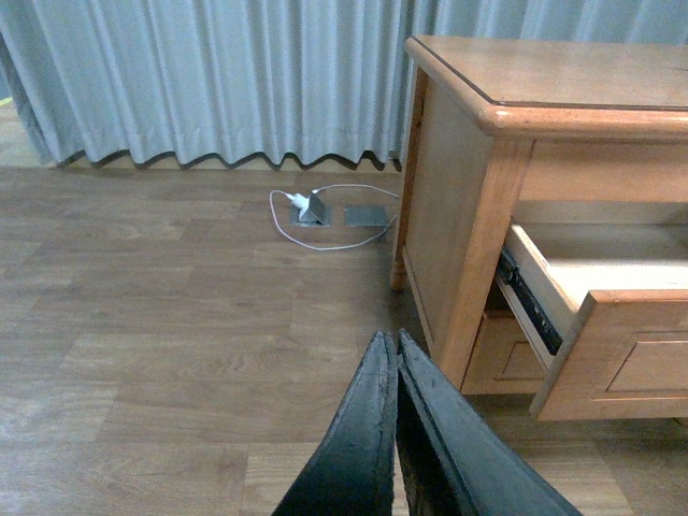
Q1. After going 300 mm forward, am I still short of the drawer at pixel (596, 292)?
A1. No

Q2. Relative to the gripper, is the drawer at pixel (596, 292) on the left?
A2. No

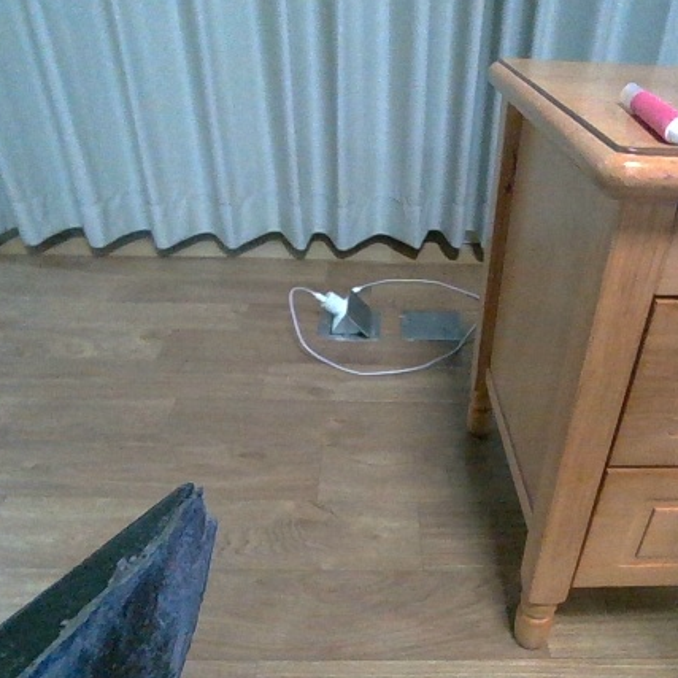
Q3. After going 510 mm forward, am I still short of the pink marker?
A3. No

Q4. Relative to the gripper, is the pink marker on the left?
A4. No

